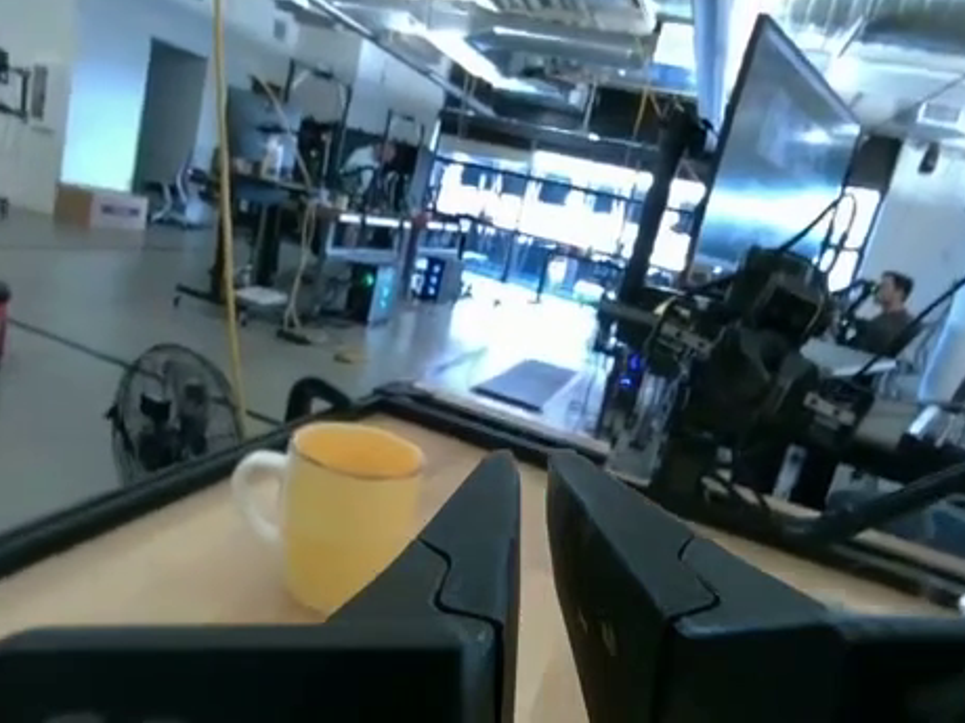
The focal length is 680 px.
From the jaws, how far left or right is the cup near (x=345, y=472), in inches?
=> That's 3.2 inches left.
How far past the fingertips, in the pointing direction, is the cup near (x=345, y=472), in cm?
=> Roughly 25.3 centimetres ahead of the tips.
